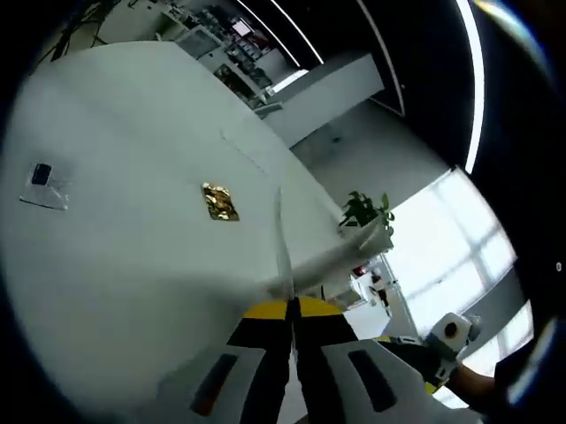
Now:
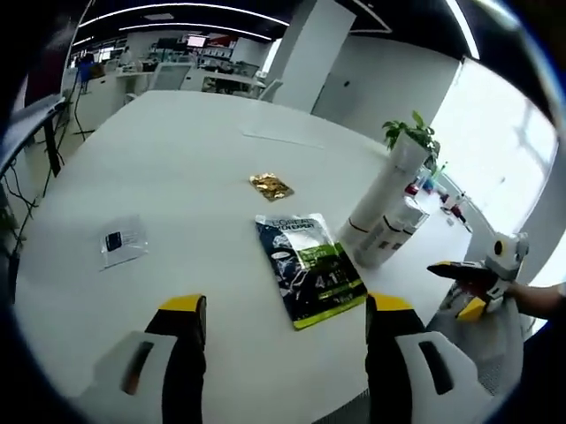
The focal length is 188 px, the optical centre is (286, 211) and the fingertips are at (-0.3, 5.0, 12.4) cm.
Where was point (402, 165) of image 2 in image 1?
[363, 247]
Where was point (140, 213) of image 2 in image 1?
[80, 159]
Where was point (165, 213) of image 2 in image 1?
[102, 174]
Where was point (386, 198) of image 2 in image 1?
[331, 270]
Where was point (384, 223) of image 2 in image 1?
[319, 293]
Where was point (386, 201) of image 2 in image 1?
[329, 273]
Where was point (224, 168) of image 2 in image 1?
[184, 159]
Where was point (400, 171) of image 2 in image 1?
[357, 251]
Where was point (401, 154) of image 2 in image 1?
[365, 237]
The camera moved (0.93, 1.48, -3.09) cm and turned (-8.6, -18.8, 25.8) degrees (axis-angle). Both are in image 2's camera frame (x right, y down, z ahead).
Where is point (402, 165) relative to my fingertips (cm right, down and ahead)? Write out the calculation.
Match in image 1: (363, 247)
Lens distortion: too large to triangulate
Estimated depth ≈ 20.4 cm
Right of the camera ≈ 15.1 cm
Down from the camera ≈ -6.0 cm
From the fingertips = (right, down, depth) − fingertips = (15.1, -6.0, 20.4) − (-0.3, 5.0, 12.4) = (15.4, -11.0, 8.0) cm
Between the fingers? no
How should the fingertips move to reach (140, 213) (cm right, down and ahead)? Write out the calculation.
Match in image 1: (80, 159)
Lens distortion: too large to triangulate
Estimated depth ≈ 19.1 cm
Right of the camera ≈ -19.2 cm
Down from the camera ≈ 0.2 cm
From the fingertips = (right, down, depth) − fingertips = (-19.2, 0.2, 19.1) − (-0.3, 5.0, 12.4) = (-18.9, -4.8, 6.7) cm
Between the fingers? no
